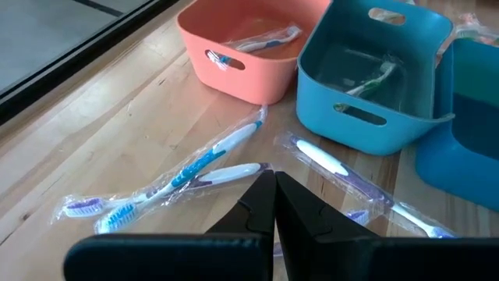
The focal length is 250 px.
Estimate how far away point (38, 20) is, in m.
1.91
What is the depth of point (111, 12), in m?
2.04
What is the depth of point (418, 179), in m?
0.27
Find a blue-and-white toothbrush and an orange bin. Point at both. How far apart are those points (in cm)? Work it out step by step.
Blue-and-white toothbrush: at (125, 213), depth ≈ 21.8 cm
Orange bin: at (215, 22), depth ≈ 35.3 cm
Difference in the image plane ≈ 23.8 cm
Depth difference = 35.3 - 21.8 = 13.5 cm
Total distance = √(difference in the image plane² + depth difference²) = √(23.8² + 13.5²) = 27.4 cm
